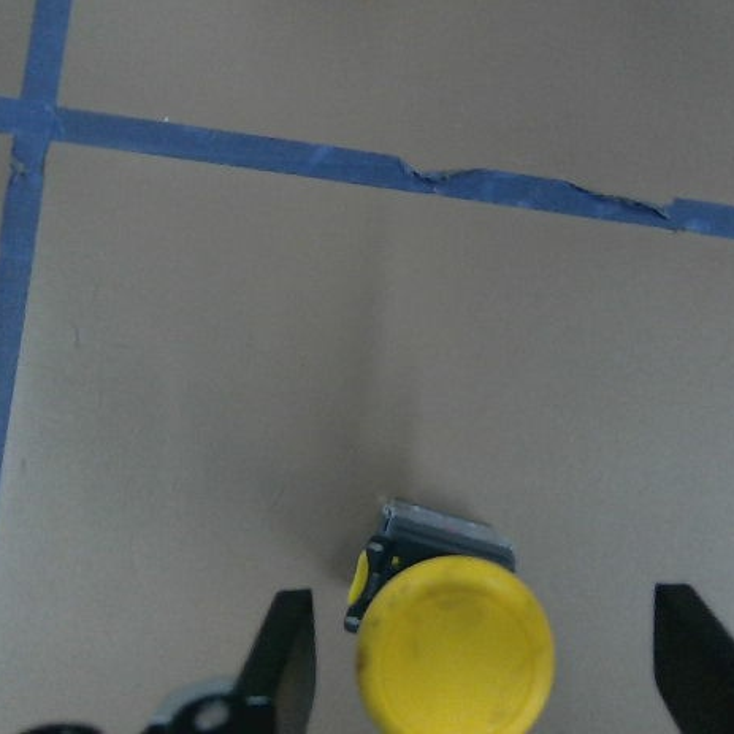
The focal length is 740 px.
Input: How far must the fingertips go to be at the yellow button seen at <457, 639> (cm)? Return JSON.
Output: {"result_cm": 1.6}
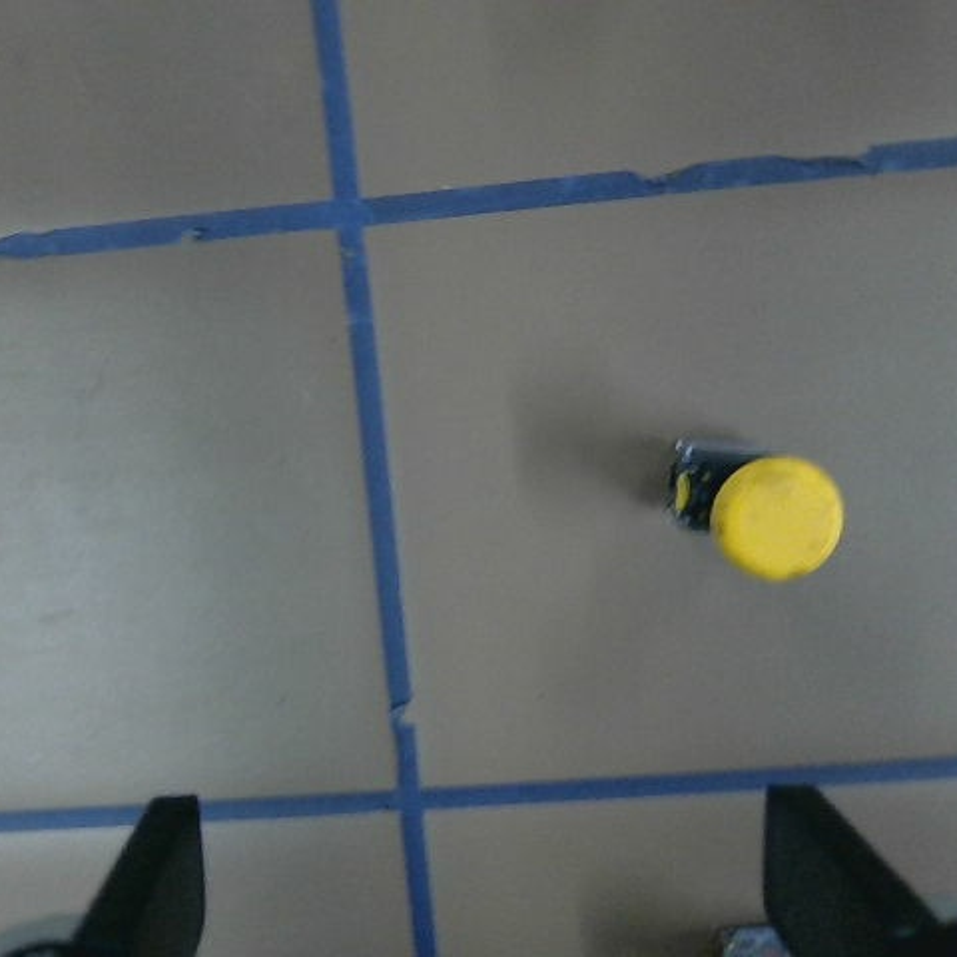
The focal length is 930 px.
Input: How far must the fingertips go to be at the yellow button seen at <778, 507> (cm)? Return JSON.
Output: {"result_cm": 16.3}
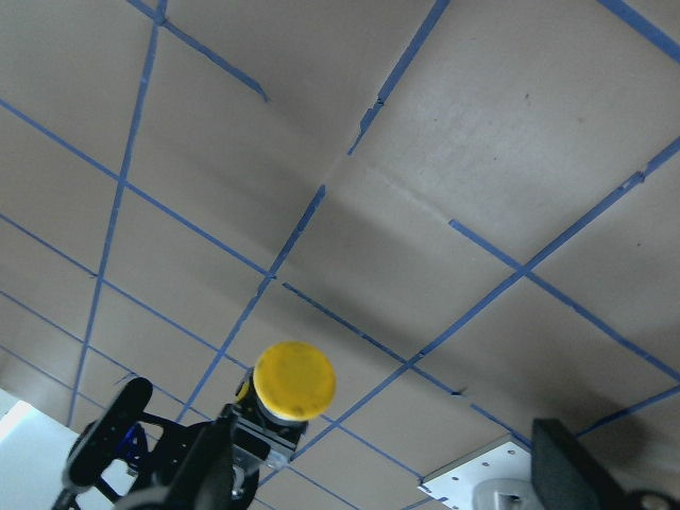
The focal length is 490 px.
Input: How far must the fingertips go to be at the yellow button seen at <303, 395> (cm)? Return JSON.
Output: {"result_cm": 28.0}
